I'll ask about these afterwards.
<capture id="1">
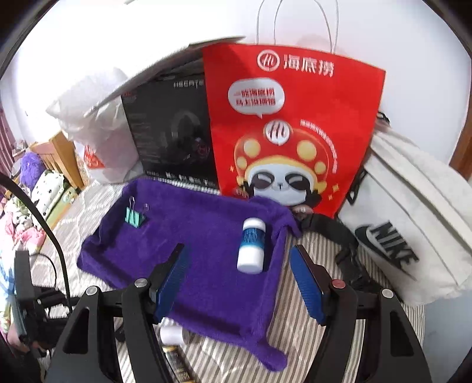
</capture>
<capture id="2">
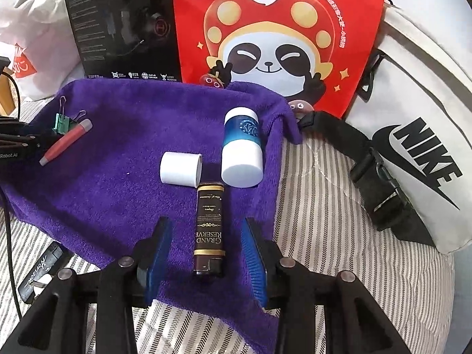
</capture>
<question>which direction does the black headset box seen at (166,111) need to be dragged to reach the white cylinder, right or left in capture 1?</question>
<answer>Right</answer>
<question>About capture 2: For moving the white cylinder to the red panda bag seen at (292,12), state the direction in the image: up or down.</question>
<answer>Up</answer>
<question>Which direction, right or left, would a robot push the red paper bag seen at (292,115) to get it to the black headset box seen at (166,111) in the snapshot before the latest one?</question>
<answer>Left</answer>
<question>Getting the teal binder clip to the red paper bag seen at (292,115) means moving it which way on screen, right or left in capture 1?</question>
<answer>Right</answer>
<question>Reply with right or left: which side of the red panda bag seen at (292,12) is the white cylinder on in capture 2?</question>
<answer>Left</answer>
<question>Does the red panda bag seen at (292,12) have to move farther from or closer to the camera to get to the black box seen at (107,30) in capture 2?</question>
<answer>Farther</answer>
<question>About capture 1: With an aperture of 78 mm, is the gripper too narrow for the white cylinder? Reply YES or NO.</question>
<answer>NO</answer>
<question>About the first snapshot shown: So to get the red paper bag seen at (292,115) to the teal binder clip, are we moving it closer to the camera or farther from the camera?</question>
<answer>Farther</answer>
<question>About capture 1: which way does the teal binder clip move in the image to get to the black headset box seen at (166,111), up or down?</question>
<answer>Up</answer>
